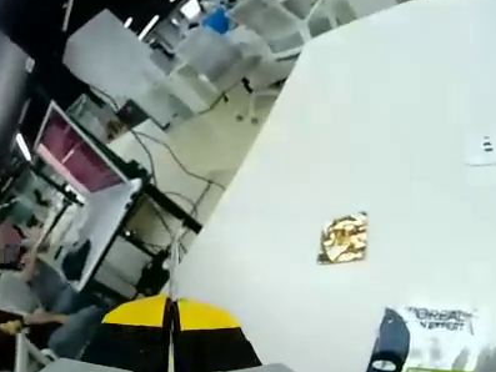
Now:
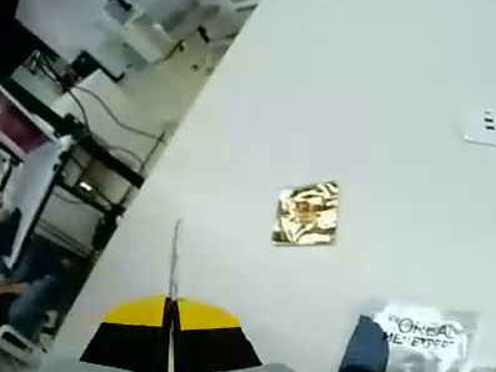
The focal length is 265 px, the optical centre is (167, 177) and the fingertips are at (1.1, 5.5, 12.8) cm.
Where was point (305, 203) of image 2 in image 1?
[342, 230]
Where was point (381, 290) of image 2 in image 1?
[405, 292]
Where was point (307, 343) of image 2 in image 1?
[345, 349]
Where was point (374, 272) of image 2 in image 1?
[397, 278]
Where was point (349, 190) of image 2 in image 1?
[375, 216]
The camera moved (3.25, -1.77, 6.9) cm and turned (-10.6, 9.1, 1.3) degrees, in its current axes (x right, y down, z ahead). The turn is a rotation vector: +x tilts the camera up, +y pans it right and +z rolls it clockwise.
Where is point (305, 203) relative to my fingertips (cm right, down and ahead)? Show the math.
In image 1: (342, 230)
Lens distortion: too large to triangulate
Estimated depth ≈ 23.2 cm
Right of the camera ≈ 13.4 cm
Down from the camera ≈ 2.6 cm
Offset = (right, down, depth) - fingertips = (13.4, 2.6, 23.2) - (1.1, 5.5, 12.8) = (12.3, -2.9, 10.4) cm
Is that point where the fingertips would close? no
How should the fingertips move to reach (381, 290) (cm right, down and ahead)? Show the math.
In image 1: (405, 292)
Lens distortion: too large to triangulate
Estimated depth ≈ 13.8 cm
Right of the camera ≈ 16.3 cm
Down from the camera ≈ 8.6 cm
Offset = (right, down, depth) - fingertips = (16.3, 8.6, 13.8) - (1.1, 5.5, 12.8) = (15.2, 3.1, 1.0) cm
Is that point where the fingertips would close? no
